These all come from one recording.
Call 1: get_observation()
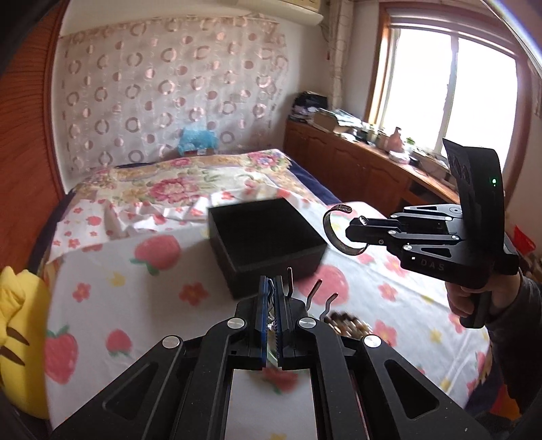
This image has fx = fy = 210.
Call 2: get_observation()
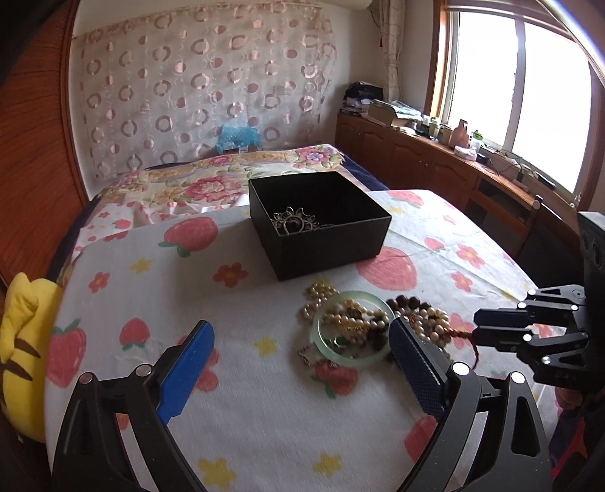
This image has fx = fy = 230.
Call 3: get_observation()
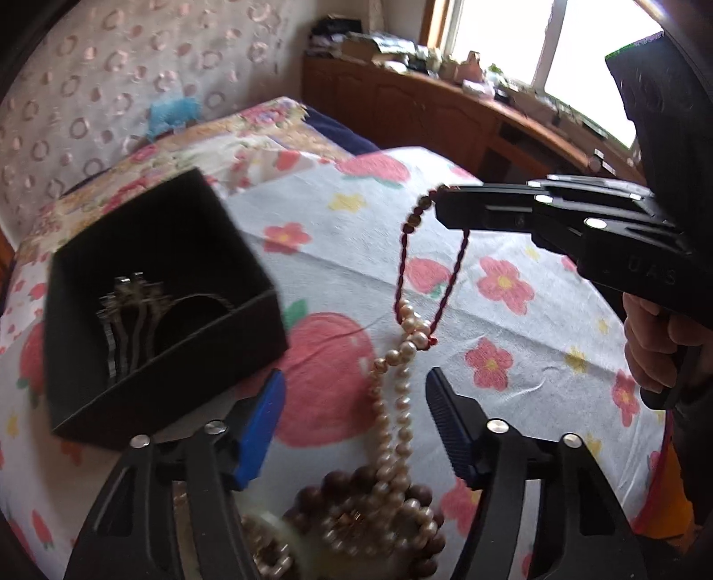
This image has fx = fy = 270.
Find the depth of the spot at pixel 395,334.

Maybe 6 inches.

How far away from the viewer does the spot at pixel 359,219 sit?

Close to 8 inches.

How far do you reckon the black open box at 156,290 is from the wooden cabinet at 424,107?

That's roughly 54 inches.

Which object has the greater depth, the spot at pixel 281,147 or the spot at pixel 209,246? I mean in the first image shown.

I'd go with the spot at pixel 281,147.

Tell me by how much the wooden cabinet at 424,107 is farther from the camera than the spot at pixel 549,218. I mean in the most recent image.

The wooden cabinet at 424,107 is 38 inches farther back.

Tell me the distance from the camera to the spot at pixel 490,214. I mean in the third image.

The depth is 4 inches.

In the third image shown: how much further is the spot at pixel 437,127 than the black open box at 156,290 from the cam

It's 36 inches deeper.

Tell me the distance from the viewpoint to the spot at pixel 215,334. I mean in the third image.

It's 4 inches away.

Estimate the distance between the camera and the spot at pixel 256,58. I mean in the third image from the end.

59 inches.

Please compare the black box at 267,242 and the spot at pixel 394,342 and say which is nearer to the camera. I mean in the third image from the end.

Going with the spot at pixel 394,342.

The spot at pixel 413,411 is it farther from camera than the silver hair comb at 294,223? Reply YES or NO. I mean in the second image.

NO

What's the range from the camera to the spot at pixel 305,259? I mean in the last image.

That's 7 inches.

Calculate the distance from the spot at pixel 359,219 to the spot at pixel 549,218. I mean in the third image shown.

Roughly 6 inches.

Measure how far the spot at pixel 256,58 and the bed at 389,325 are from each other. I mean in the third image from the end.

roughly 87 inches

